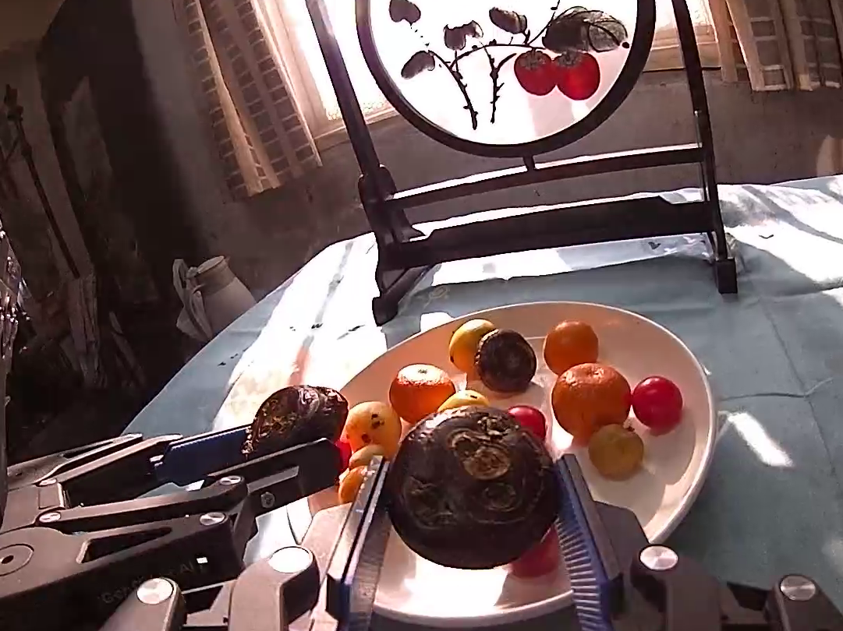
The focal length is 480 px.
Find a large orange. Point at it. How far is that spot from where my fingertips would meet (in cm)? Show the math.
Where the fingertips would meet: at (481, 479), depth: about 12.9 cm
Large orange: at (589, 396), depth: about 25.4 cm
Forward = object depth - fingertip depth = 25.4 - 12.9 = 12.5 cm
Right of the fingertips: about 6.0 cm
Down from the fingertips: about -1.0 cm
Total distance = sqrt(forward^2 + right^2 + down^2) = sqrt(12.5^2 + 6.0^2 + (-1.0)^2) = 13.9 cm
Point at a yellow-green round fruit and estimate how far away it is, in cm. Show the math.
Location: (464, 343)
Edge pixels: (458, 369), (478, 320)
Apparent size = sqrt((478 - 458)^2 + (369 - 320)^2) = 53 px
True size: about 3.8 cm
Distance = focal length * true size / apparent size = 480 * 3.8 / 53 = 34.4 cm
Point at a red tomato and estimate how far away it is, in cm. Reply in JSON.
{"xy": [654, 400], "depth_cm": 24.7}
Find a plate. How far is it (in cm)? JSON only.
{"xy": [416, 590], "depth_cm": 21.3}
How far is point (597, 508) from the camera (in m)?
0.096
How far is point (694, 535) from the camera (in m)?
0.204
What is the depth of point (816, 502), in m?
0.185
